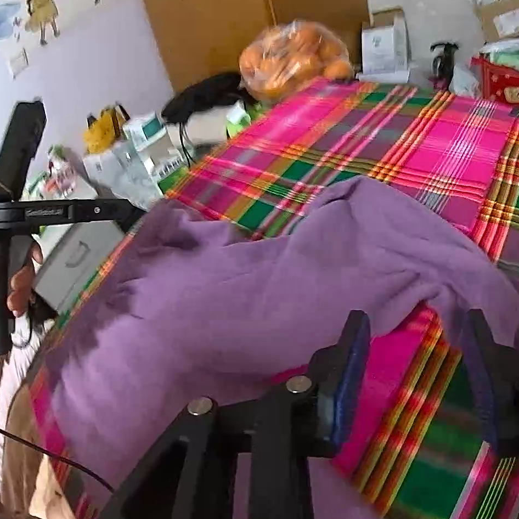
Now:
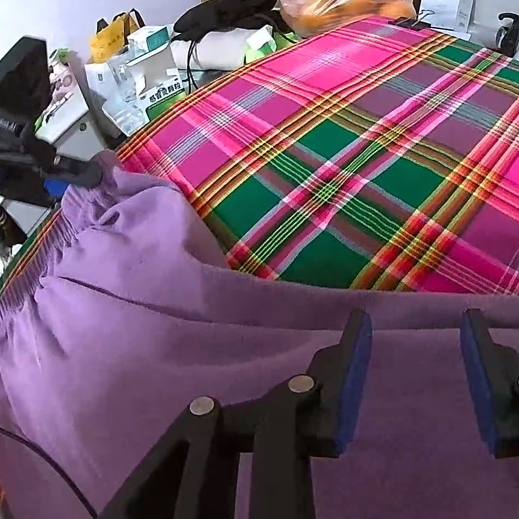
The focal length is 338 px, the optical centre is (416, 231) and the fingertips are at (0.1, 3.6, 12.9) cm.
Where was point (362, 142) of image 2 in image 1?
[317, 168]
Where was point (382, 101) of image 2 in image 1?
[327, 141]
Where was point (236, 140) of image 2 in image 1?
[241, 182]
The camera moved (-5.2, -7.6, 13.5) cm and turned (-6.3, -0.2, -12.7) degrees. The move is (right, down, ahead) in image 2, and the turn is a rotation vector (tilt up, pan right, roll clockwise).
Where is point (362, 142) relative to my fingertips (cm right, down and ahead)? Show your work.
Same point in image 1: (317, 168)
Lens distortion: too large to triangulate
Estimated depth ≈ 23.9 cm
Right of the camera ≈ -3.9 cm
Down from the camera ≈ -6.5 cm
Offset = (right, down, depth) − fingertips = (-3.9, -6.5, 23.9) − (0.1, 3.6, 12.9) = (-4.0, -10.1, 11.0) cm
Between the fingers? no
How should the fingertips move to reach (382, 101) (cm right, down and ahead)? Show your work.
Same point in image 1: (327, 141)
Lens distortion: too large to triangulate
Estimated depth ≈ 27.2 cm
Right of the camera ≈ -2.9 cm
Down from the camera ≈ -11.0 cm
Offset = (right, down, depth) − fingertips = (-2.9, -11.0, 27.2) − (0.1, 3.6, 12.9) = (-3.0, -14.6, 14.3) cm
Between the fingers? no
